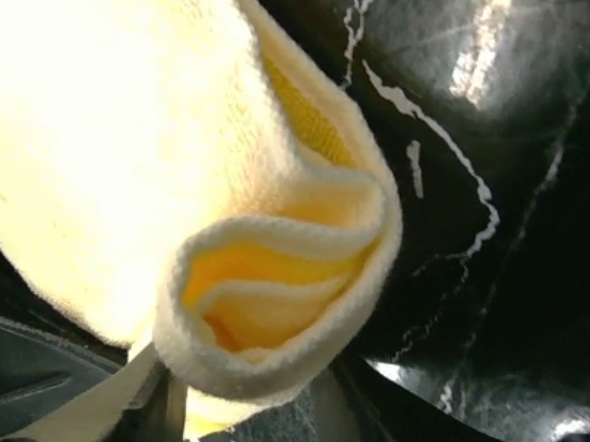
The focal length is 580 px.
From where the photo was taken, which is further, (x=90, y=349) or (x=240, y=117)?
(x=90, y=349)

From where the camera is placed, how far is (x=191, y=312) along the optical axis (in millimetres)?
99

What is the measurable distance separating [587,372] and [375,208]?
50 millimetres

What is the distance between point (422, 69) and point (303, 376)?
58 millimetres

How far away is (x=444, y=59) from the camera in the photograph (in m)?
0.10

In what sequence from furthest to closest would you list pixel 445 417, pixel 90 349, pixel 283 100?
pixel 90 349, pixel 283 100, pixel 445 417

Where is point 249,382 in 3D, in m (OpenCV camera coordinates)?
(-0.008, 0.027, 0.095)

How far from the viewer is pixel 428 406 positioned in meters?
0.09

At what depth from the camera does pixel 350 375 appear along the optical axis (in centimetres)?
10.5

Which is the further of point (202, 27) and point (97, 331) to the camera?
point (97, 331)

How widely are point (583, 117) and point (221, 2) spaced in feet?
0.21

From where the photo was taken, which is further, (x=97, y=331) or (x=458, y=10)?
(x=97, y=331)

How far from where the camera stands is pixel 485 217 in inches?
4.19

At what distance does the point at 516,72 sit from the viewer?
93 mm

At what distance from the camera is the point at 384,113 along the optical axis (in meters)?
0.11

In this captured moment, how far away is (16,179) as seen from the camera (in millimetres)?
158

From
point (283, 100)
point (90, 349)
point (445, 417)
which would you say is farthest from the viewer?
point (90, 349)

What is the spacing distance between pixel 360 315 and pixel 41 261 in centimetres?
11.1

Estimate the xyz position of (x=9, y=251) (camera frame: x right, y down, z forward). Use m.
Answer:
(-0.091, 0.009, 0.177)

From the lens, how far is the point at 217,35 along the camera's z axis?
10.7cm

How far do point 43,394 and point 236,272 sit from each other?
0.11m

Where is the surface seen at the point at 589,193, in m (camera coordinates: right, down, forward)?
(0.046, -0.004, 0.094)

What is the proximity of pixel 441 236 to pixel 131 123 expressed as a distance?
7.1cm
